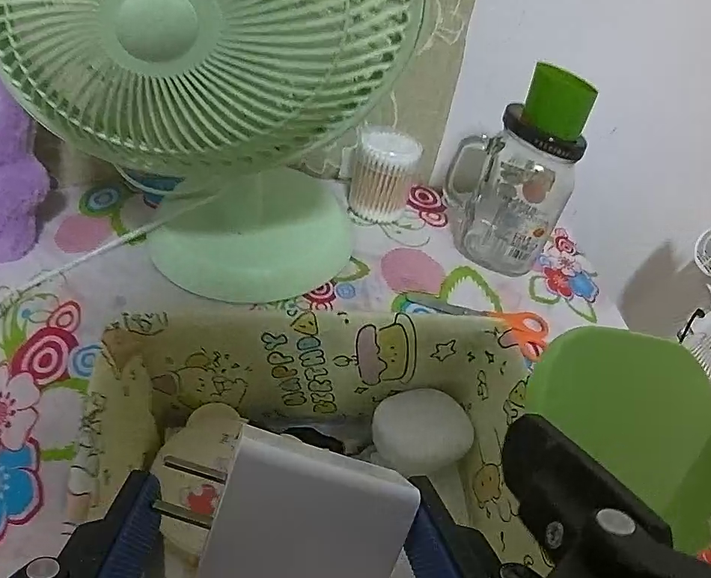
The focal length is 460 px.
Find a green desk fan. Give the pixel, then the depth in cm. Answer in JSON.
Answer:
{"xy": [202, 32], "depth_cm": 15.7}

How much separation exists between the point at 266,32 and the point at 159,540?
0.23m

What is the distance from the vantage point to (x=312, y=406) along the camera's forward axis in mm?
241

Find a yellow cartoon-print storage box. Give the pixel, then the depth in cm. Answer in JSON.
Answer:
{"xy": [270, 354], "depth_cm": 21.0}

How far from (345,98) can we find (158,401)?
0.18 metres

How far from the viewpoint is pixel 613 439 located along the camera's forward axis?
0.338 ft

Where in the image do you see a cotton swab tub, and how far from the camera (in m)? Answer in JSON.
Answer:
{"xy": [382, 174], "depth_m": 0.393}

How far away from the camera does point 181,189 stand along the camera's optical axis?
1.250 ft

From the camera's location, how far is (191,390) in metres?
0.22

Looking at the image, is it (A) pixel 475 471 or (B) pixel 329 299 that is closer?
(A) pixel 475 471

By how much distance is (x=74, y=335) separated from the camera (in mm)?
283

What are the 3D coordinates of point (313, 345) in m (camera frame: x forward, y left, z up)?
(0.213, 0.020, -0.026)

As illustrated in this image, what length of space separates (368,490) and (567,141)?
0.33 meters

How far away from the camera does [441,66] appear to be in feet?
1.35

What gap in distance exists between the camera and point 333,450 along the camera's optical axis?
0.790ft

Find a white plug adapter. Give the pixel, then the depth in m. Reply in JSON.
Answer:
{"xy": [307, 526], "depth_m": 0.085}

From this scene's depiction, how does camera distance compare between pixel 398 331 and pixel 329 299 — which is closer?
pixel 398 331

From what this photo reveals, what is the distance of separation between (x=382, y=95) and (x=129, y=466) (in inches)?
8.53

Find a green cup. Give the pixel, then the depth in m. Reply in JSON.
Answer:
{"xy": [561, 102], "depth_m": 0.302}

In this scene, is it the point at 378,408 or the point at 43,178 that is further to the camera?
the point at 43,178

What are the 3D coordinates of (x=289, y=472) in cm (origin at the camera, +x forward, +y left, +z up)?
(8.6, 1.3, -3.7)

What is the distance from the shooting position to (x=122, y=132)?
7.68 inches
